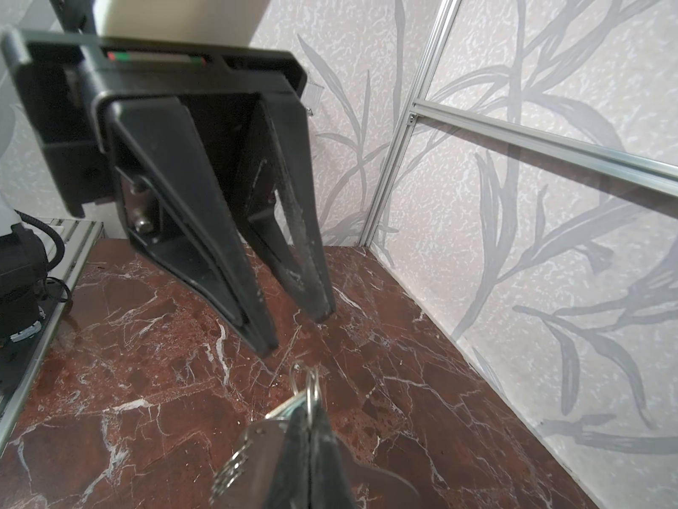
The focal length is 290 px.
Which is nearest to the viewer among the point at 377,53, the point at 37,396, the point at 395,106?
the point at 37,396

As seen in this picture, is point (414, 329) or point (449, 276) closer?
point (414, 329)

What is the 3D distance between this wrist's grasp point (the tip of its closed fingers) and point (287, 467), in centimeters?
2.7

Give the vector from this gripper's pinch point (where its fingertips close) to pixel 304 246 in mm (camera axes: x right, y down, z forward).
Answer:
(-1, -54, 11)

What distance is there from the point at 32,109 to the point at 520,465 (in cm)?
61.5

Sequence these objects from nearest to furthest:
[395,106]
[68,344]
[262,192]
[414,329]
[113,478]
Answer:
[262,192] → [113,478] → [68,344] → [414,329] → [395,106]

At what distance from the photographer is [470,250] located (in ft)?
2.18

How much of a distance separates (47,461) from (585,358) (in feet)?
2.38

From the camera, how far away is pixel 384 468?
0.38m

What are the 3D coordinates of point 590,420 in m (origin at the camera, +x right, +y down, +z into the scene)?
(0.381, 0.239, 0.488)

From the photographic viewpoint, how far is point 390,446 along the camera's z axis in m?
0.41

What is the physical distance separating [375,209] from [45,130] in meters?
0.86

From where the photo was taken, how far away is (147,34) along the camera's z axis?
87 millimetres

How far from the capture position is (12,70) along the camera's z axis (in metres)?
0.07

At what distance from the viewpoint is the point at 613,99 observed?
18.71 inches

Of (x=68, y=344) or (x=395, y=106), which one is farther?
(x=395, y=106)

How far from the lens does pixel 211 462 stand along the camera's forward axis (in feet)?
1.04

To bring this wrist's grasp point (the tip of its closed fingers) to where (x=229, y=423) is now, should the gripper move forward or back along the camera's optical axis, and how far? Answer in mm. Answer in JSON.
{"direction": "forward", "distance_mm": 264}

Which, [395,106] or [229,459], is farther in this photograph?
[395,106]

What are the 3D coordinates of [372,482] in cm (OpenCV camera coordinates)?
(3.9, 26.5, 36.1)

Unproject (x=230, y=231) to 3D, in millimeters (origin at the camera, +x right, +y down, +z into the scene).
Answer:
(-34, -7, 85)

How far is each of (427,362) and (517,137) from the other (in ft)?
1.37

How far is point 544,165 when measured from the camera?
0.55m

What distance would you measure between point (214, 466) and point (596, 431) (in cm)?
55.7

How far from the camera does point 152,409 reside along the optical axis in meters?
0.34

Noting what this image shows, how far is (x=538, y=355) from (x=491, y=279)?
0.15m

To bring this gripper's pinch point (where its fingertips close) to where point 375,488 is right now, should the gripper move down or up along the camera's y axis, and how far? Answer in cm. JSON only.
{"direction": "down", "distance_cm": 21.7}
